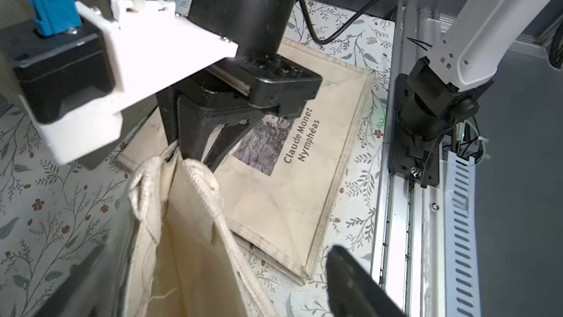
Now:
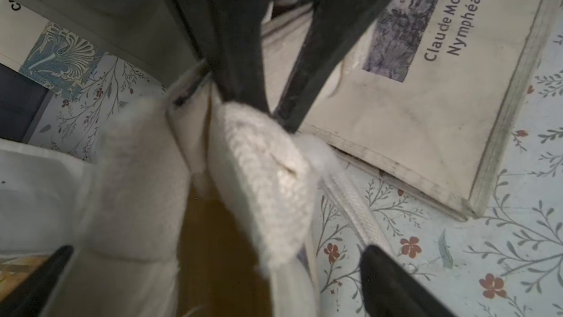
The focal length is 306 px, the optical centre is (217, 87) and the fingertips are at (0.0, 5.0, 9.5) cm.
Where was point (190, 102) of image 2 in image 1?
[171, 160]
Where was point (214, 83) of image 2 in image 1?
[180, 152]
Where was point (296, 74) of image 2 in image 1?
[212, 152]
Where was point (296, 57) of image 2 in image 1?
[213, 143]
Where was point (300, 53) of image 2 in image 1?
[215, 142]
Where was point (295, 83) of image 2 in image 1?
[211, 156]
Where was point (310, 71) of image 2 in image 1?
[218, 151]
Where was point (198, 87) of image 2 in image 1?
[174, 153]
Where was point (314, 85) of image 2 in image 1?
[219, 160]
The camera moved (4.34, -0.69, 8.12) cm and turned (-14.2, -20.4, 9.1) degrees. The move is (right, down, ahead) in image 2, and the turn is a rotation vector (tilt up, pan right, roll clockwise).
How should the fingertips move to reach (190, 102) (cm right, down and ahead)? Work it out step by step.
In image 1: (171, 160)
Lens distortion: small
Without the rotation = (171, 160) rotated by (14.2, 20.4, -9.1) degrees = (287, 80)
Parallax in x = 287 − 190 = 97 px
Pixels from centre = 287 − 217 = 70 px
Depth = (focal length × move right − pixels from centre × move ahead) / parallax = (306 × 4.34 − 70 × 8.12) / 97 = (1328.04 − 568.4) / 97 = 759.64 / 97 = 7.8 cm
Right of the camera = (x − centre x) × depth / focal length = (190 − 217) × 7.8 / 306 = -0.7 cm
Down from the camera = (y − centre y) × depth / focal length = (102 − 87) × 7.8 / 306 = 0.4 cm
From the fingertips = (right, down, depth) − fingertips = (-0.7, 0.4, 7.8) − (0.0, 5.0, 9.5) = (-0.7, -4.6, -1.7) cm
Is that point where the fingertips would close? no
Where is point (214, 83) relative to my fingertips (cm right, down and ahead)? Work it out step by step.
In image 1: (180, 152)
Lens distortion: small
Without the rotation = (180, 152) rotated by (14.2, 20.4, -9.1) degrees = (295, 72)
Parallax in x = 295 − 214 = 81 px
Pixels from centre = 295 − 217 = 78 px
Depth = (focal length × move right − pixels from centre × move ahead) / parallax = (306 × 4.34 − 78 × 8.12) / 81 = (1328.04 − 633.36) / 81 = 694.68 / 81 = 8.6 cm
Right of the camera = (x − centre x) × depth / focal length = (214 − 217) × 8.6 / 306 = -0.1 cm
Down from the camera = (y − centre y) × depth / focal length = (83 − 87) × 8.6 / 306 = -0.1 cm
From the fingertips = (right, down, depth) − fingertips = (-0.1, -0.1, 8.6) − (0.0, 5.0, 9.5) = (-0.1, -5.1, -0.9) cm
Is that point where the fingertips would close? no
